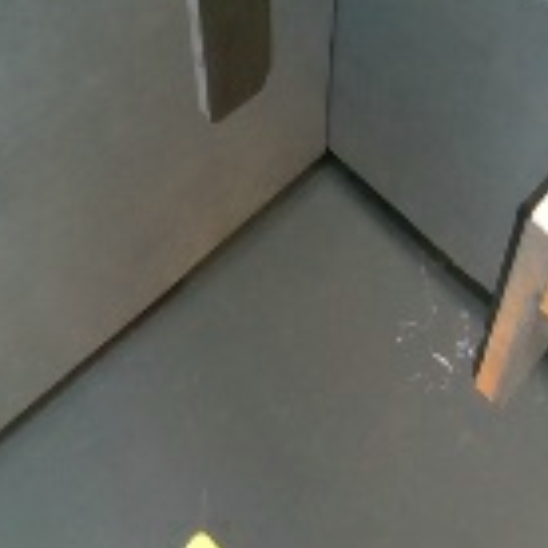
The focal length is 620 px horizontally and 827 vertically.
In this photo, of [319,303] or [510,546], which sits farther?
[319,303]

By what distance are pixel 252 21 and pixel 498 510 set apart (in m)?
0.24

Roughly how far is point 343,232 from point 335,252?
0.01 metres

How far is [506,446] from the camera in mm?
309

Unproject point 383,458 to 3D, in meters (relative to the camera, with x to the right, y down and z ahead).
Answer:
(0.056, 0.070, 0.310)

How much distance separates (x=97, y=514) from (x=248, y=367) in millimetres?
96

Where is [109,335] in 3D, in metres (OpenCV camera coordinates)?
(-0.089, 0.026, 0.345)

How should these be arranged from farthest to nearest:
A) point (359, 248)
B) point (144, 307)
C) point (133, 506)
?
point (359, 248) > point (144, 307) > point (133, 506)

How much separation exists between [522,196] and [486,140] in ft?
0.11

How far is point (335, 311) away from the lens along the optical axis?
358mm

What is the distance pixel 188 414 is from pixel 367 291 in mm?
116

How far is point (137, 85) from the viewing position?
0.35m

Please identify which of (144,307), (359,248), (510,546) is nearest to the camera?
(510,546)

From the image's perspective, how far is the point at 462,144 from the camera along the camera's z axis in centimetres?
36.3

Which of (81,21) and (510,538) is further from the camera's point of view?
(81,21)

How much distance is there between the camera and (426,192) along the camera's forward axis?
0.37m

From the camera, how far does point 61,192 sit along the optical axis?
1.098 feet

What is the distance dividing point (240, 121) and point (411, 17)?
11.6 centimetres

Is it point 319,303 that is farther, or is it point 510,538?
point 319,303

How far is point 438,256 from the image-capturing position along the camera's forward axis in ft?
1.23

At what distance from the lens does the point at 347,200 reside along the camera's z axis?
40.3 cm

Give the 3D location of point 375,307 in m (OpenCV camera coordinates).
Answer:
(0.059, 0.015, 0.358)

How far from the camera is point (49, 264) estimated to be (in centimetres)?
33.1
